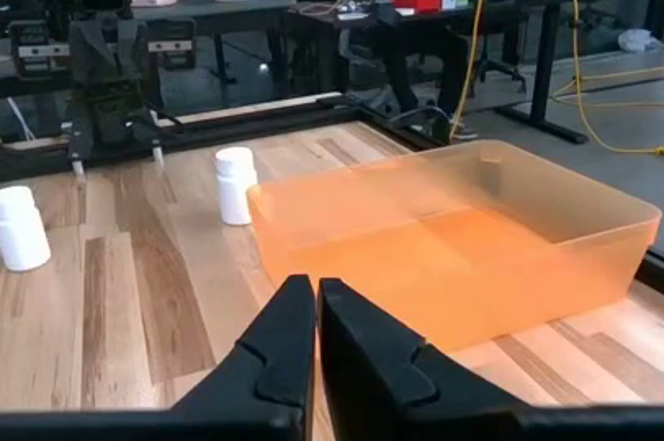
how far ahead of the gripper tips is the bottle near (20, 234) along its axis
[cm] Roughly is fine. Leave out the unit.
34

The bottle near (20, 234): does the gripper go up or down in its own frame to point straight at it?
down

